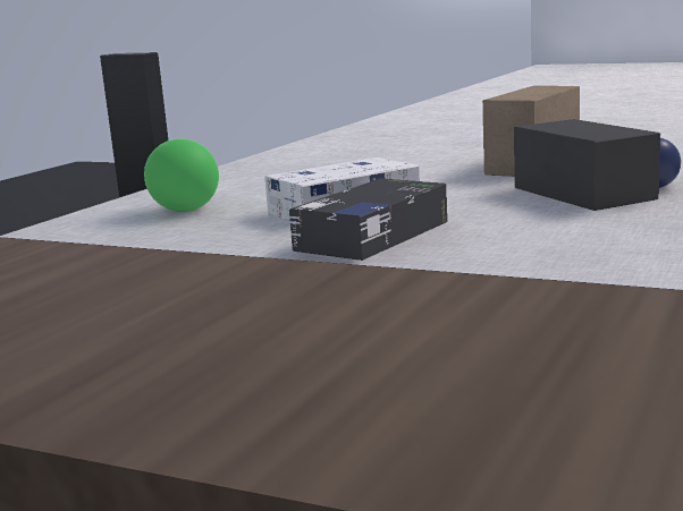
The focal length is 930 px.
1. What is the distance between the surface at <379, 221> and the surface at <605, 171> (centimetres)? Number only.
18.3
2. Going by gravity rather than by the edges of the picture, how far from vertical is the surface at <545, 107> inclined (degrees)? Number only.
0
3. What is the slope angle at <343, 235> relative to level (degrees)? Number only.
90
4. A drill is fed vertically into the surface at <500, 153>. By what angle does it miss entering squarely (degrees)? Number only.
90
